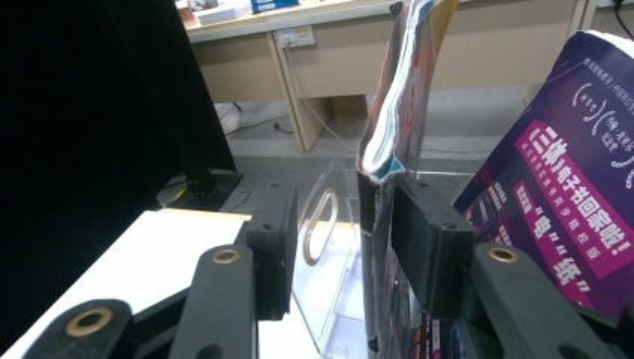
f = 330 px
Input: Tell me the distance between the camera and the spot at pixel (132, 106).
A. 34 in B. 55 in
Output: B
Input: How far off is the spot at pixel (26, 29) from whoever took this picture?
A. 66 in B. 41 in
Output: B
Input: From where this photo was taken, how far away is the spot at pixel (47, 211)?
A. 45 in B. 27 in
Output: A
